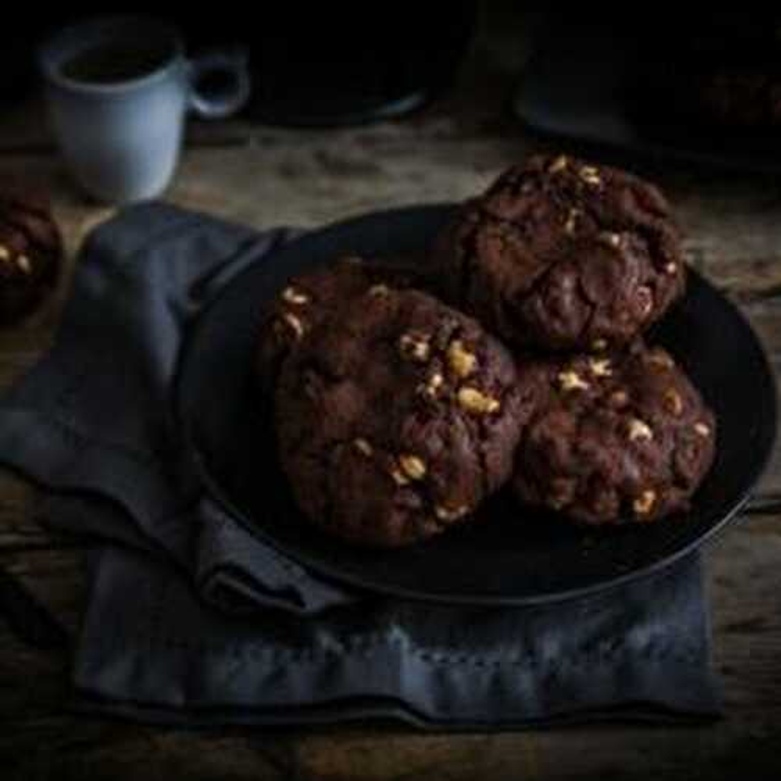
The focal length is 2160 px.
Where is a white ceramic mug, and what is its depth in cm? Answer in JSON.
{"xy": [131, 100], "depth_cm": 88.4}
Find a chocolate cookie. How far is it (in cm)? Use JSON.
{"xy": [397, 419], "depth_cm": 72.1}
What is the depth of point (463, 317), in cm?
73.6
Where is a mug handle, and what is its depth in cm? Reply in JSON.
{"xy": [225, 96], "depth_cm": 96.1}
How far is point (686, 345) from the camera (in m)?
0.783
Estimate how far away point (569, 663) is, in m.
0.733
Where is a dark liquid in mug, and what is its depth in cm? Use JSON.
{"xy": [116, 61], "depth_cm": 91.7}
